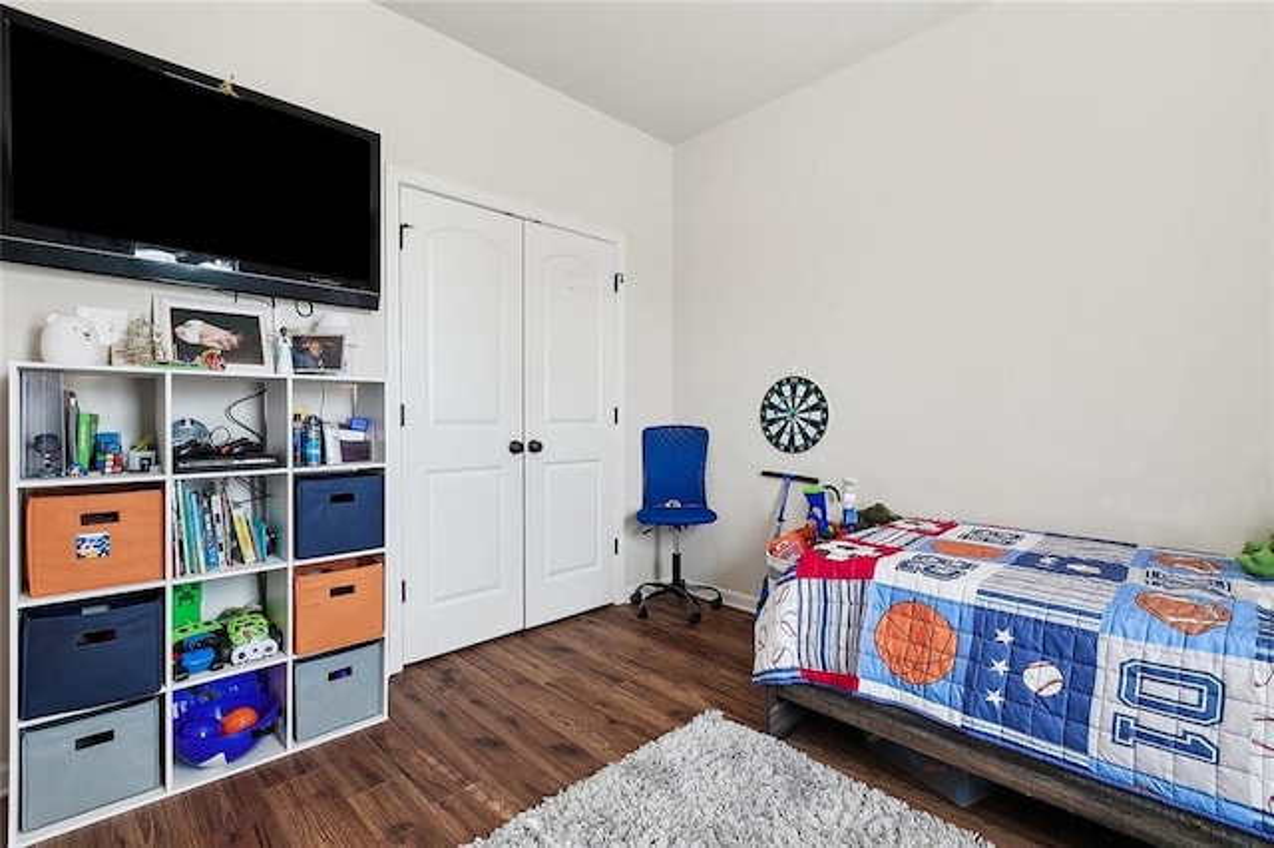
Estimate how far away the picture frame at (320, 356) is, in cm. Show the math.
Edge pixels: (290, 353), (344, 353)
Actual size ≈ 20.3 cm
Size in the image = 344 - 290 = 54 px
Focal length ≈ 600 px
Distance = focal length * actual size / size in the image = 600 * 20.3 / 54 = 225.6 cm
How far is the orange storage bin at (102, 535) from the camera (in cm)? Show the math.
Edge pixels: (23, 539), (165, 539)
Actual size ≈ 40.3 cm
Size in the image = 165 - 23 = 142 px
Distance = focal length * actual size / size in the image = 600 * 40.3 / 142 = 170.3 cm
